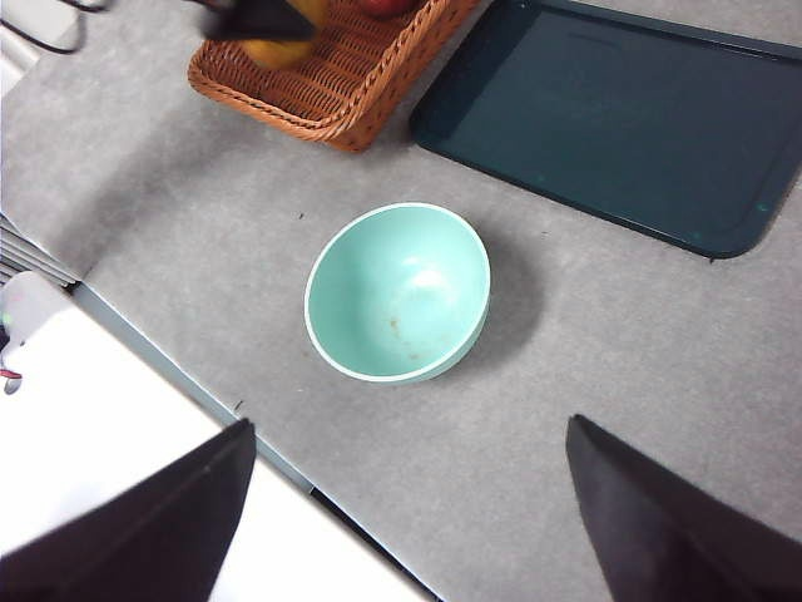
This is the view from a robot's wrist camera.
What's the along-axis gap between the gripper tips and the dark flat tray seen at (602, 113) in m?
=> ~0.324 meters
how much to move the arm left or right and up or down so it lines up with the dark flat tray seen at (602, 113)
[m]
=> right: 0.137 meters and up: 0.049 meters
